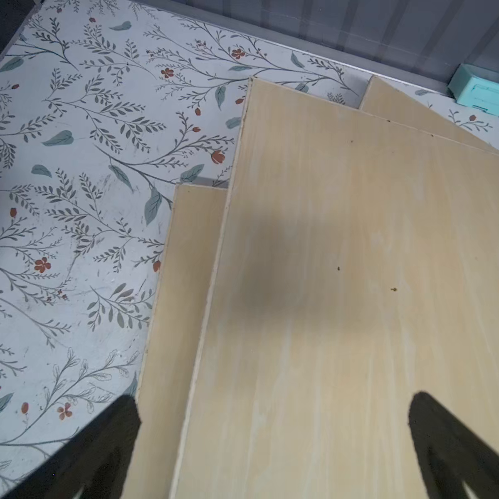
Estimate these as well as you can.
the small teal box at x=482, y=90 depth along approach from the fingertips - 0.32 metres
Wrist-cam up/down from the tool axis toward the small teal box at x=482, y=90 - Up
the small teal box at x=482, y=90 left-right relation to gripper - Right
